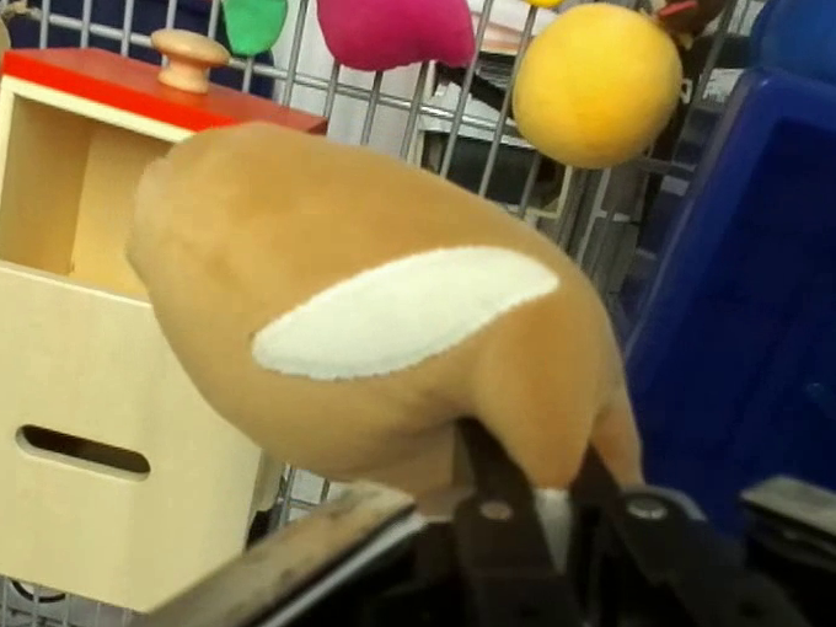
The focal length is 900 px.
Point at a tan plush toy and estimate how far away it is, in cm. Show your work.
Pixel: (378, 315)
Edge pixels: (130, 234), (632, 416)
Apparent size = sqrt((632 - 130)**2 + (416 - 234)**2) = 534 px
Physical size ~ 9.7 cm
Distance from the camera = focal length * physical size / apparent size = 900 * 9.7 / 534 = 16.3 cm
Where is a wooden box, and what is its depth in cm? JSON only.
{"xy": [94, 487], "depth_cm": 39.0}
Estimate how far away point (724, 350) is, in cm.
43.4
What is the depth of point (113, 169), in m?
0.44
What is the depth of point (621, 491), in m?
0.13
